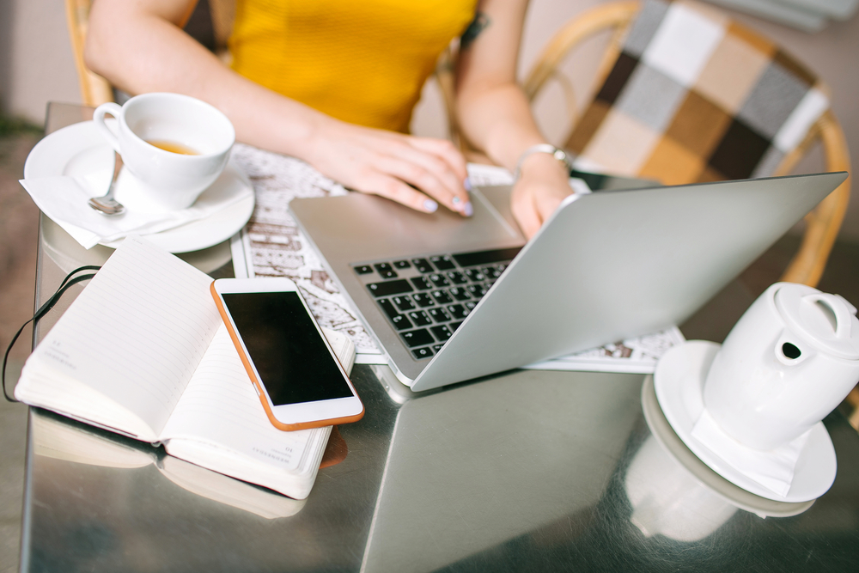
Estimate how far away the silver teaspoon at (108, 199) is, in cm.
45.6
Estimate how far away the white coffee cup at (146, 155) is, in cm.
47.1
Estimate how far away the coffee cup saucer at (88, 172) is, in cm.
49.4
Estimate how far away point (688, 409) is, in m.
0.487
